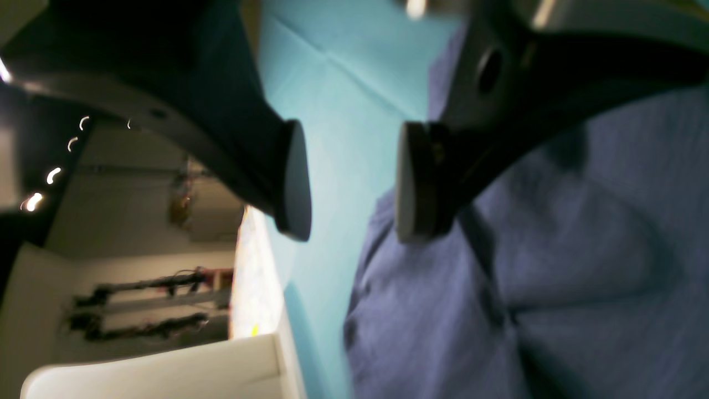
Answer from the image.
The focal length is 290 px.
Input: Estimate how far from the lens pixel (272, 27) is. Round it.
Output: 34 in.
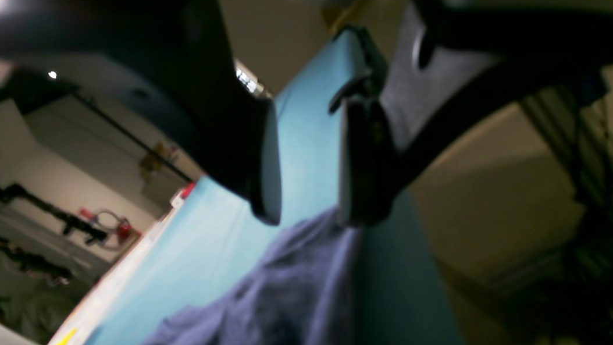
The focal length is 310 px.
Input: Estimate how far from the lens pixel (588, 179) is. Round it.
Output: 24 in.
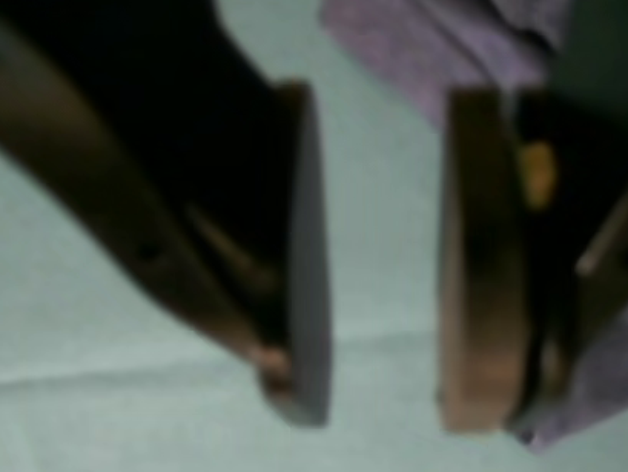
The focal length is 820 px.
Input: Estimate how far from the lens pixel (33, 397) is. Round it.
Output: 13 in.
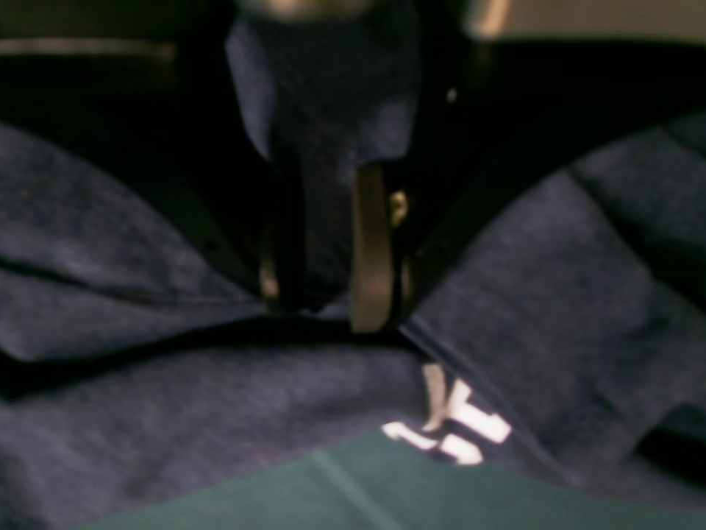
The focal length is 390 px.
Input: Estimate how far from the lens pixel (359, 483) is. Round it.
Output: 5 in.
